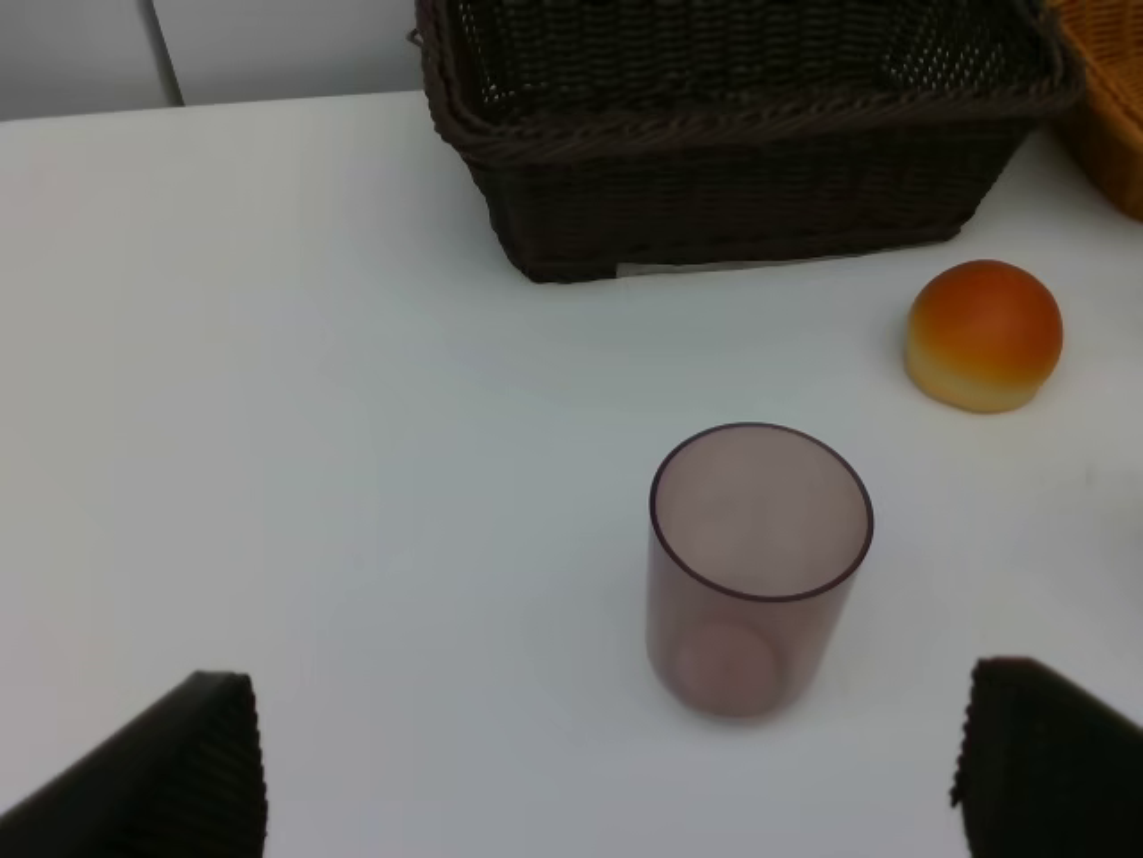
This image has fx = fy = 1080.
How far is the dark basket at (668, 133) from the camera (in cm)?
47.3
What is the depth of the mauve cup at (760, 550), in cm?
37.9
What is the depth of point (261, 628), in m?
0.415
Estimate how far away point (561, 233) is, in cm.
50.5
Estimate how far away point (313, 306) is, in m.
0.528
